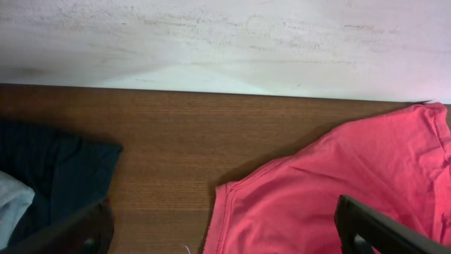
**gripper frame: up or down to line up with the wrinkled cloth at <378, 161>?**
down

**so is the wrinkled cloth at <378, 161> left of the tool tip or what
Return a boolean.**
false

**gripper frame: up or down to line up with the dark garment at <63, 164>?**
down

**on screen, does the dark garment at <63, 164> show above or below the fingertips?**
above

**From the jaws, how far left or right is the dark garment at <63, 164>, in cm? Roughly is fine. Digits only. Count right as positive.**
-16

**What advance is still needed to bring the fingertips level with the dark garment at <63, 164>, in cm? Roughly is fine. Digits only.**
11

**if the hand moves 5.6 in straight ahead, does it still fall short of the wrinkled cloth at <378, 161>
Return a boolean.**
true

